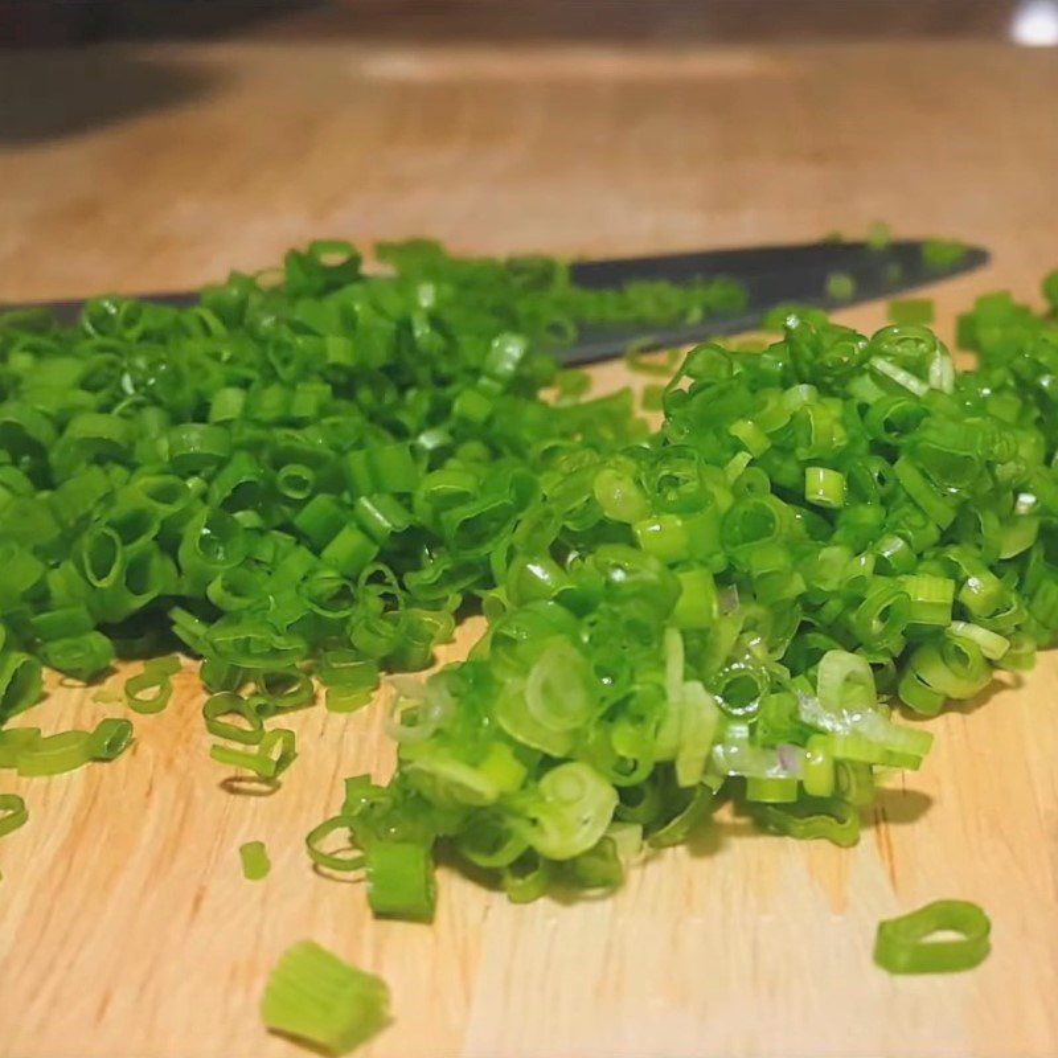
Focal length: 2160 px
Give me a length estimate for the hollow green onion tube at (934, 954). Tell me briefly.
Around 0.4 inches long.
checking depth order, the knife at (741, 267) or the hollow green onion tube at (934, 954) nearer the camera? Tell me briefly.
The hollow green onion tube is closer.
How wide must the gripper open to fit around the chopped green onion at (323, 1000)? Tell me briefly.
It measures about 0.3 inches.
Depth to the chopped green onion at (323, 1000), please. Tell me briefly.
It's 7.7 inches away.
